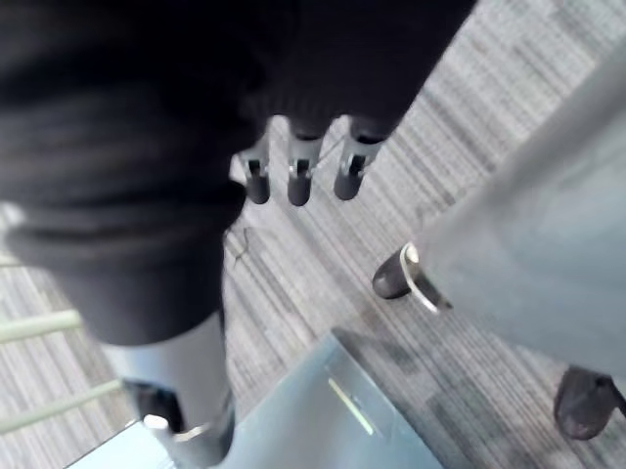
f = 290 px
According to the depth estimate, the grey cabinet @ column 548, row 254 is 0.100 metres from the camera.
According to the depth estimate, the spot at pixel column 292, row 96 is 0.076 metres from the camera.
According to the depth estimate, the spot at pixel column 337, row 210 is 0.553 metres from the camera.
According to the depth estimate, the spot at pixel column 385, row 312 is 0.538 metres from the camera.
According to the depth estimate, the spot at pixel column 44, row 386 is 1.030 metres from the camera.
